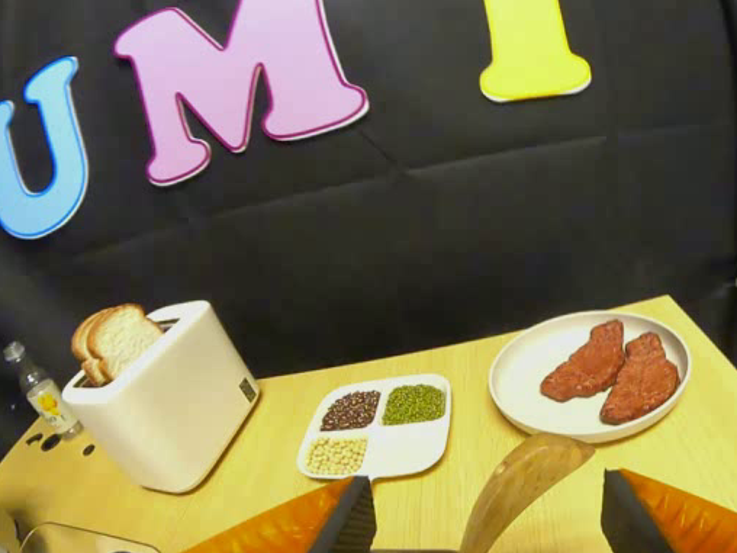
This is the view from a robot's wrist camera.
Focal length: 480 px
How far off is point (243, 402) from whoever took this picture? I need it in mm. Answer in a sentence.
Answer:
It's 574 mm away.
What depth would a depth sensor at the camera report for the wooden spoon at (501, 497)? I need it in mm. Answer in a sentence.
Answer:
Its depth is about 156 mm.
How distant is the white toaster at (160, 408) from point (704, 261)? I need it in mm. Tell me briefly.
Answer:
About 829 mm, straight-line.
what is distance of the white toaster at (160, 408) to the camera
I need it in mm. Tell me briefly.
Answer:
444 mm or so.
